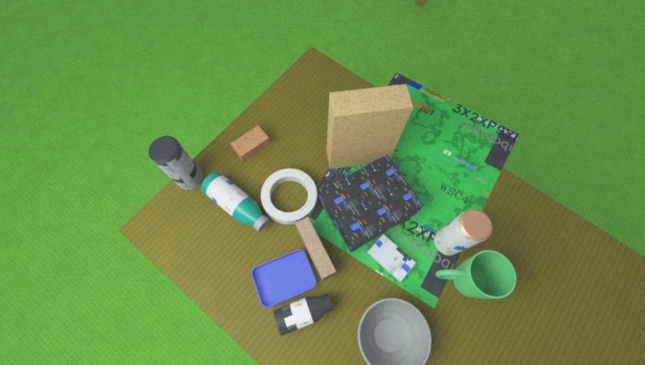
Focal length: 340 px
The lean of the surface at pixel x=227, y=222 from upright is 90°.
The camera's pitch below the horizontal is 68°.
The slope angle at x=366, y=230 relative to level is 0°.
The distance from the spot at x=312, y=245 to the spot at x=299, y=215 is 73 millimetres.
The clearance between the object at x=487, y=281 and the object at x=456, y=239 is 13 millimetres.
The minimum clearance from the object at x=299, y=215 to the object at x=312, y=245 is 10 millimetres.
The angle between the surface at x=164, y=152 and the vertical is 90°.
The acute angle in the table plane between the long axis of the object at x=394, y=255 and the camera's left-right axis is 43°.
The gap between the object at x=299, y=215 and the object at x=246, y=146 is 69 millimetres.
